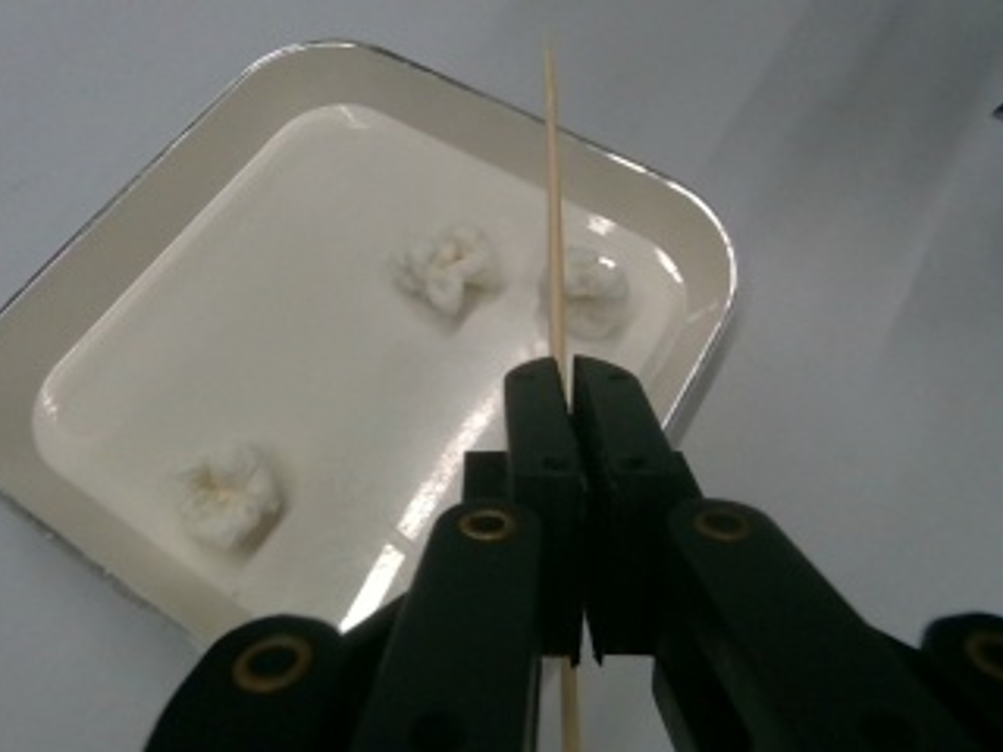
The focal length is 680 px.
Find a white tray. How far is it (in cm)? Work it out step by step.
Position in the image: (211, 327)
Opposite edges: (111, 576), (456, 86)
Span in the image = √((456 - 111)² + (576 - 86)²) = 599 px
Real span ≈ 15.0 cm
Distance = focal length · real span / span in the image = 680 · 15.0 / 599 = 17.0 cm
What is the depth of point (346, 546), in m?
0.157
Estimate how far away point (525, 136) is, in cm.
18.8
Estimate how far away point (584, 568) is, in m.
0.083
